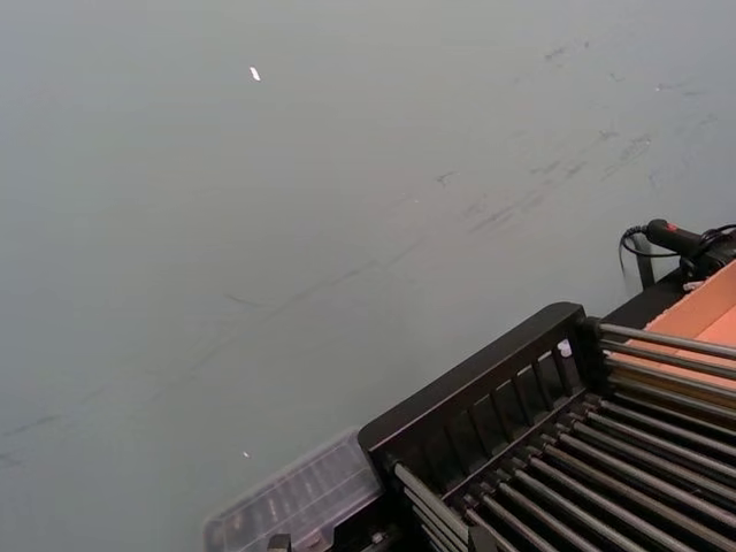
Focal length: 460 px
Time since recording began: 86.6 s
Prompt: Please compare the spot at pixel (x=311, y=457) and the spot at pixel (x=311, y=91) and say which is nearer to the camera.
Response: The spot at pixel (x=311, y=91)

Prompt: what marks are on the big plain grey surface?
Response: It has faint dark scuffs and streaks, plus a few small white specks.

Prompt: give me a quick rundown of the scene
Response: A scuffed grey surface fills most of the view. At the lower right is a black rack with rows of metal-looking rods, with a clear plastic case beside it at the bottom. An orange-brown open box and a black handheld item with a cable are at the right edge.

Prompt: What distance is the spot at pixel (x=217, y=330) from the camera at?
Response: Approx. 0.427 m

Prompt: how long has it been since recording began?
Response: It has been 86.6 s since recording began.

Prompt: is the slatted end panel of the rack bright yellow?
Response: No, it's black.

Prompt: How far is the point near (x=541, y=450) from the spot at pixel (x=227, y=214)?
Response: Approx. 0.335 m

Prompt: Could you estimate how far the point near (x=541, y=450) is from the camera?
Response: Approx. 0.381 m

